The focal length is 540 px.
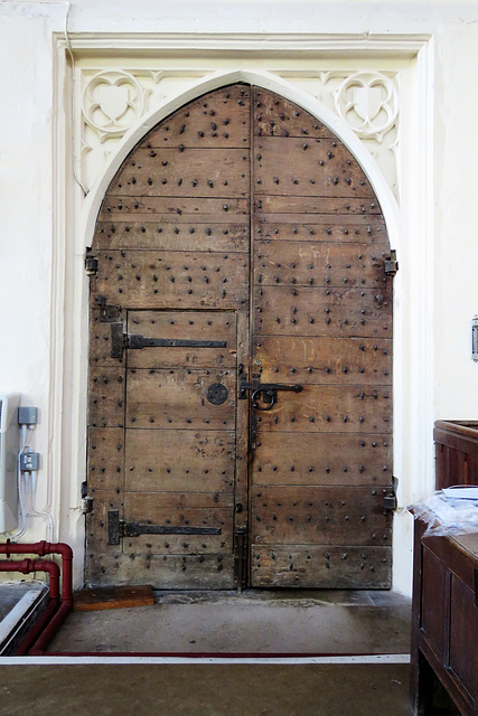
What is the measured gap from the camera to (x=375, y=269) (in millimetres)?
2621

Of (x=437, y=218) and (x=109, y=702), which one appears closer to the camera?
(x=109, y=702)

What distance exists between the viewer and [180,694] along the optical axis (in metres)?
1.70

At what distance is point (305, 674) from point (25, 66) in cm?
278

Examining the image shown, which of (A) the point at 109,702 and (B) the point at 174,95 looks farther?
(B) the point at 174,95

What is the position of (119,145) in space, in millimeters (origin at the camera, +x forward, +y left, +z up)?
(2596, 579, 1025)

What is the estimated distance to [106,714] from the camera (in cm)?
161

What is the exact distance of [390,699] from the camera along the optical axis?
170cm

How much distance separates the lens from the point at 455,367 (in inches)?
98.2

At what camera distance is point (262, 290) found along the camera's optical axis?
2.61 m

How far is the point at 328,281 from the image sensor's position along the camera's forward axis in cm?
262

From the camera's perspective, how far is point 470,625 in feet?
4.17

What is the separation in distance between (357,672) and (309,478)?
2.98 ft

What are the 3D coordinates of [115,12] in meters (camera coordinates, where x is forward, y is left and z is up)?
(2.48, 0.57, 1.60)

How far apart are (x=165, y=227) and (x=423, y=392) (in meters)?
1.46

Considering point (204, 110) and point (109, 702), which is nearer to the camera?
point (109, 702)

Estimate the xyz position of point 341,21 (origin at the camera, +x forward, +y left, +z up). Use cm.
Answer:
(249, -48, 156)

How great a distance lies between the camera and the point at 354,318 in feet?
8.59

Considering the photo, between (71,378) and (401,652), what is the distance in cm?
184

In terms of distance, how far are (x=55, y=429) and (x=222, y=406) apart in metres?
0.79

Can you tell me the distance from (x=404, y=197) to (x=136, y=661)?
230cm
